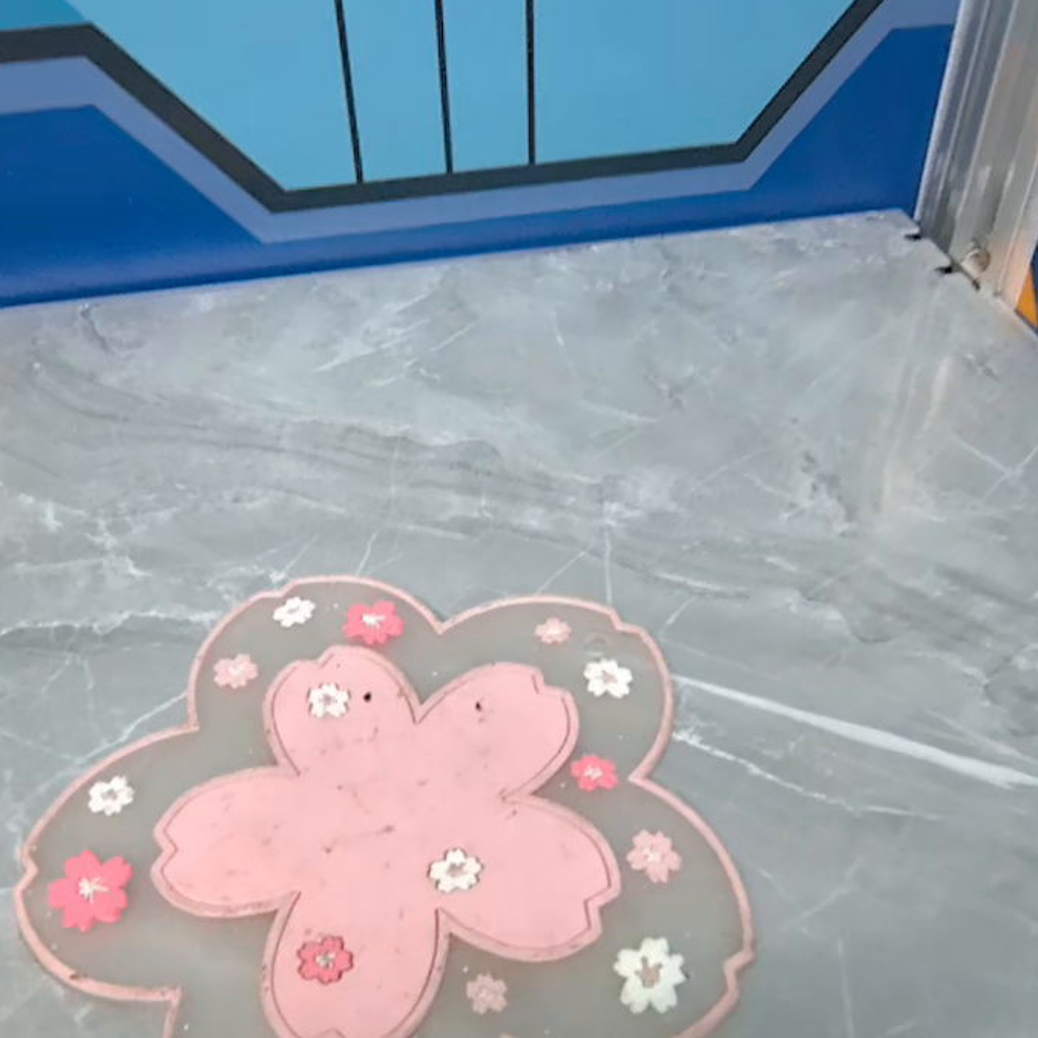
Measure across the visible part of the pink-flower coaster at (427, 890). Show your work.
Physical size ≈ 12.9 cm
Edge pixels: (157, 1004), (670, 708)
Apparent size = √((670 − 157)² + (1004 − 708)²) = 592 px
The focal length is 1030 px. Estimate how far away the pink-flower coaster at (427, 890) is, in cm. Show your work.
Distance = focal length × physical size ÷ apparent size = 1030 × 12.9 ÷ 592 = 22.4 cm
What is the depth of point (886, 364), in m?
0.353
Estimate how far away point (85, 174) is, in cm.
41.0
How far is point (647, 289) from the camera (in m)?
0.393
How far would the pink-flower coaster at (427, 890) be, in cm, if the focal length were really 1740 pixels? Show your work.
Distance = focal length × physical size ÷ apparent size = 1740 × 12.9 ÷ 592 = 37.9 cm
